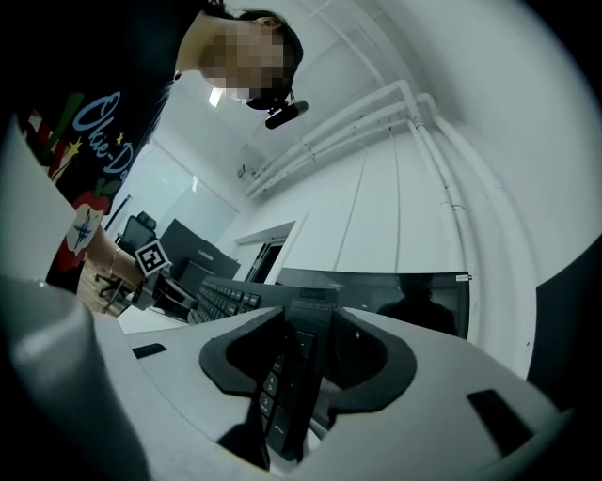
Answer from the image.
How far off is the spot at pixel (328, 110) from whoever took this picture?
=> Depth: 5.7ft.
How far off is the spot at pixel (392, 256) from whoever took this picture?
=> Depth: 1.8ft.
How far off is the spot at pixel (285, 196) from whoever took this picture?
=> Depth: 7.2ft.
How far off is the spot at pixel (239, 238) from whoever took this picture?
=> Depth: 8.6ft.
